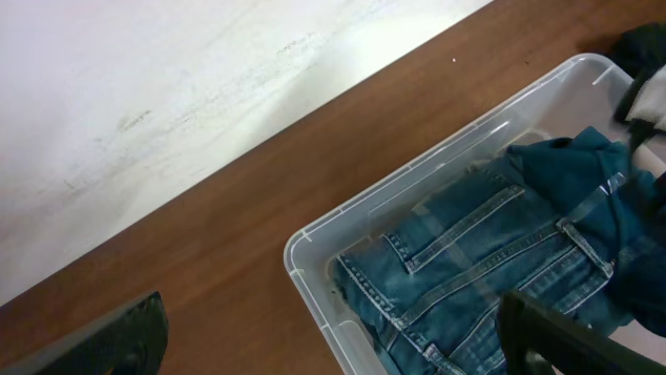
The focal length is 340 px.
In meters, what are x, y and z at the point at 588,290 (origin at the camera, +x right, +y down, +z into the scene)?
(0.235, 0.094, 0.309)

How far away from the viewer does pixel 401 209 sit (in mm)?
412

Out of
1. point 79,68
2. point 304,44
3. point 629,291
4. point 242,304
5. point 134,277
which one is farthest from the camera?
point 134,277

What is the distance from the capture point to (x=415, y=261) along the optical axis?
13.57 inches

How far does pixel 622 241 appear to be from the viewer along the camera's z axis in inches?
12.93

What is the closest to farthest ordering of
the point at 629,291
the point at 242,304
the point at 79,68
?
the point at 79,68
the point at 629,291
the point at 242,304

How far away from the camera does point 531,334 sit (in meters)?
0.079

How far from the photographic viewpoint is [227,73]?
0.383 meters

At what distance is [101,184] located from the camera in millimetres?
417

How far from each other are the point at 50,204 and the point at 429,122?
500 mm

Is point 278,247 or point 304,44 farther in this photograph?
point 278,247

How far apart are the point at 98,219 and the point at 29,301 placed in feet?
0.605

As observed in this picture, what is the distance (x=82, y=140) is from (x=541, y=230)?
0.473m

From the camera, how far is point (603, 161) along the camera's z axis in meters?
0.339

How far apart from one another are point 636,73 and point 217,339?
65.8 centimetres

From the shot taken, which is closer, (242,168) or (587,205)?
(587,205)

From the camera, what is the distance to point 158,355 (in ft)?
0.301

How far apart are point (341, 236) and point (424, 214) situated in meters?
0.098

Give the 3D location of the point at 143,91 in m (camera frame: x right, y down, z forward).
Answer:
(-0.192, -0.097, 0.344)

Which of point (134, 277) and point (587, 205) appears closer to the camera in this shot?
point (587, 205)

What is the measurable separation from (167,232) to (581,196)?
0.530 meters

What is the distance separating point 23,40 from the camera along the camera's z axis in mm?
255

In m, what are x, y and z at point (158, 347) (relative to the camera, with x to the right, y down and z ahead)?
(-0.047, 0.043, 0.091)
